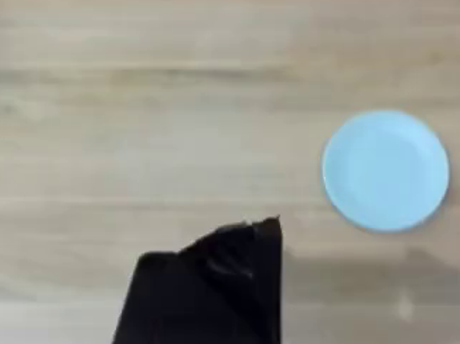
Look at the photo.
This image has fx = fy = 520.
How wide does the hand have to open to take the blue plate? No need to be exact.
The blue plate: about 11 cm.
